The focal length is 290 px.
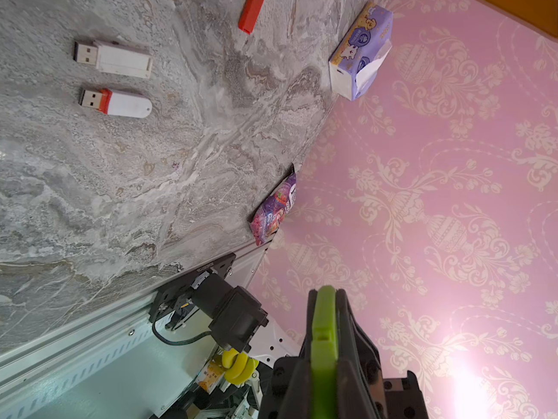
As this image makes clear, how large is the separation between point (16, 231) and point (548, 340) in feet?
3.083

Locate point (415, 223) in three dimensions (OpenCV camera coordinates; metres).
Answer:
(0.348, 0.032, 0.690)

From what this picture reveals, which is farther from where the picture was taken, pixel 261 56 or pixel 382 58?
pixel 382 58

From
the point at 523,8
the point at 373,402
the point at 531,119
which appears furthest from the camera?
the point at 531,119

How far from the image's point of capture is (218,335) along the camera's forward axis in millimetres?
512

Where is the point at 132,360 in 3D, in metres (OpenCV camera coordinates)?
(-0.245, 0.242, 0.542)

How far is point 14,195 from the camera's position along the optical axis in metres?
0.239

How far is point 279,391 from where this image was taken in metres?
0.187

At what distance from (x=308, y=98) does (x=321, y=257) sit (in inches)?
16.70

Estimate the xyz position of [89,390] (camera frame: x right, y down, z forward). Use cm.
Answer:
(-27.5, 25.2, 48.0)

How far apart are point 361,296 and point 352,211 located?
0.224 m

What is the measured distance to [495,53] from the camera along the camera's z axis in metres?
0.572

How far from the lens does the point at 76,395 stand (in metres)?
0.457

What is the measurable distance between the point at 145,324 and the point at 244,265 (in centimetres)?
29.7

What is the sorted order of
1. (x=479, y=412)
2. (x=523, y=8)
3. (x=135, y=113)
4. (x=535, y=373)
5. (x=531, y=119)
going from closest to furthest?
1. (x=135, y=113)
2. (x=523, y=8)
3. (x=531, y=119)
4. (x=535, y=373)
5. (x=479, y=412)

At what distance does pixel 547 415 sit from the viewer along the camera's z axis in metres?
0.609

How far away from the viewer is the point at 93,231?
315 millimetres

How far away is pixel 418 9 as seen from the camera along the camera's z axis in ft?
2.058

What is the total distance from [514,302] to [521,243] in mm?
137

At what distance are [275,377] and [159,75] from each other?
0.822 ft

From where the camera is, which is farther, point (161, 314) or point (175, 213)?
point (161, 314)

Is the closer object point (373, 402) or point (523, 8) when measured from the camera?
point (373, 402)

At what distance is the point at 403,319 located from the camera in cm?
73.2
